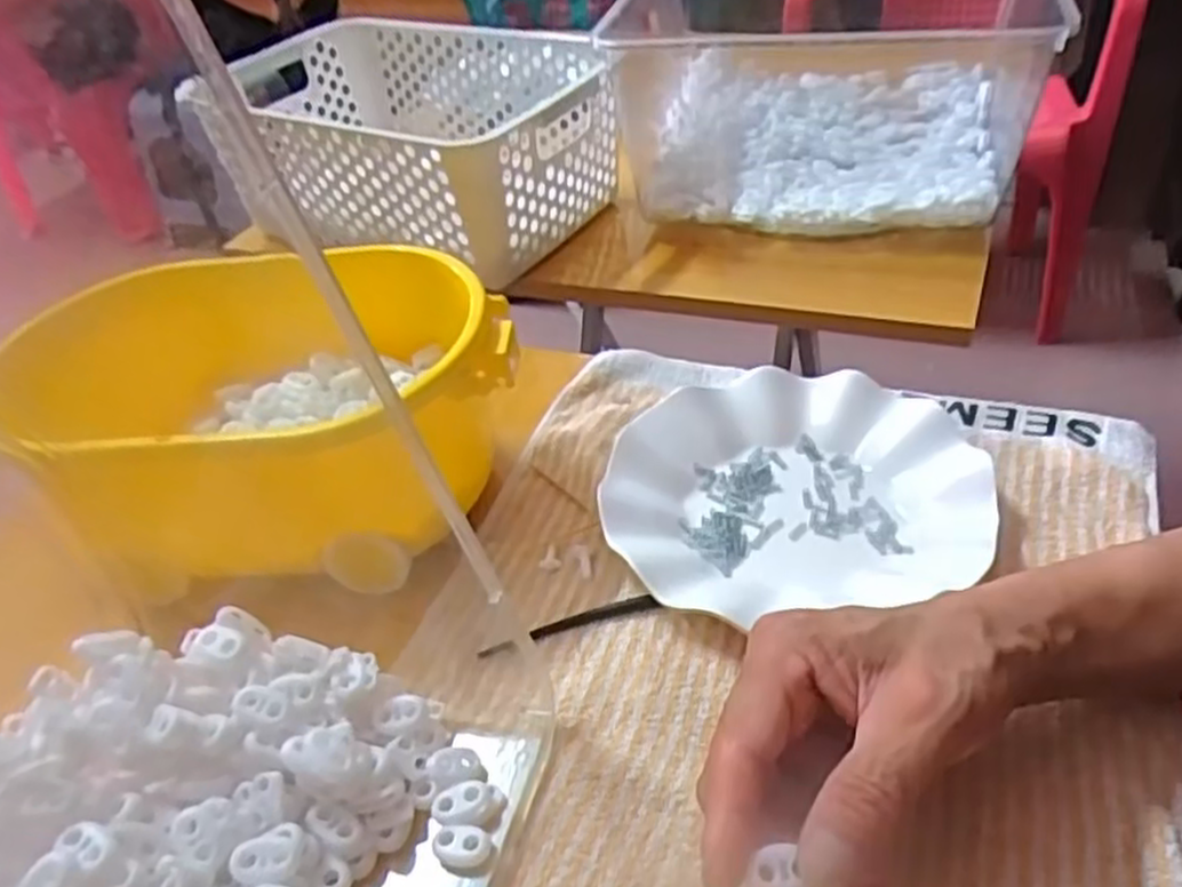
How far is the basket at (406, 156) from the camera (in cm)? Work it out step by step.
Edge pixels: (263, 144), (616, 144)
Physical size ≈ 27.9 cm
Size in pixels = 616 - 263 = 353 px
Focal length ≈ 880 px
Distance from the camera = focal length · physical size / size in pixels = 880 · 27.9 / 353 = 69.6 cm
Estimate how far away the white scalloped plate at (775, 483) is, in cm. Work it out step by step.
Edge pixels: (601, 526), (992, 458)
Physical size ≈ 19.9 cm
Size in pixels = √((992 - 601)² + (526 - 458)²) = 397 px
Distance from the camera = focal length · physical size / size in pixels = 880 · 19.9 / 397 = 44.1 cm
